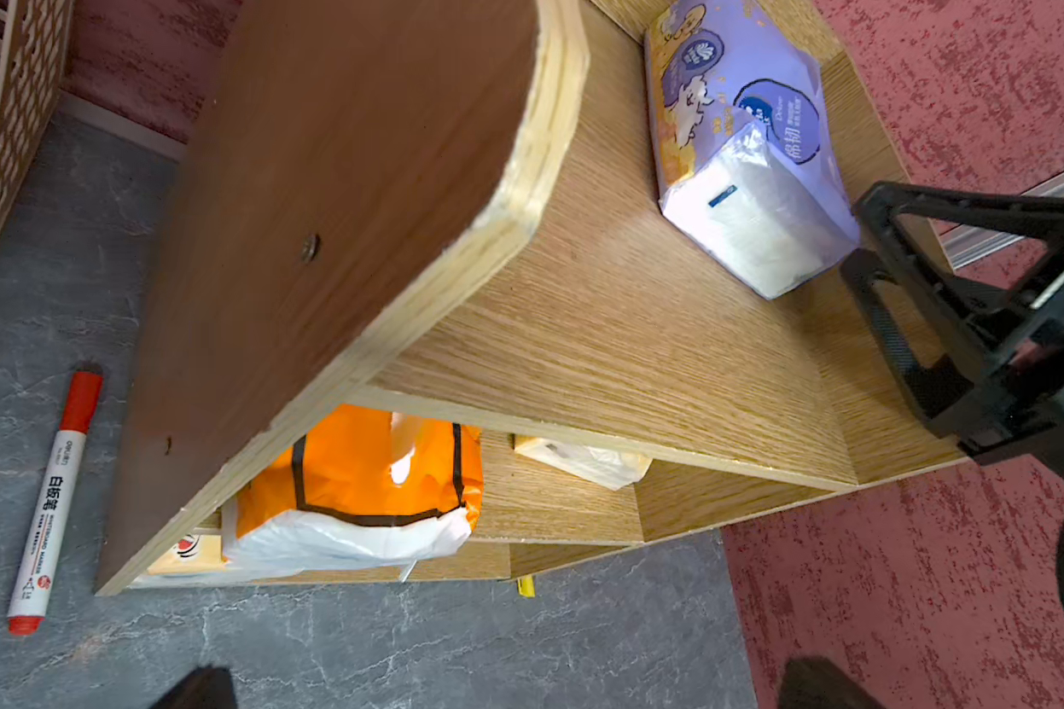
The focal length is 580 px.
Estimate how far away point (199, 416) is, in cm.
21.3
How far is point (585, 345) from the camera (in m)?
0.201
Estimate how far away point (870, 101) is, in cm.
35.6
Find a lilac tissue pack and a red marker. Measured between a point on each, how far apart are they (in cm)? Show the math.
Lilac tissue pack: pixel (752, 192), depth ≈ 26.5 cm
Red marker: pixel (30, 597), depth ≈ 31.2 cm
Gap across the image ≈ 42.0 cm
Depth gap = 31.2 − 26.5 = 4.7 cm
Total distance = √(gap across the image² + depth gap²) = √(42.0² + 4.7²) = 42.3 cm
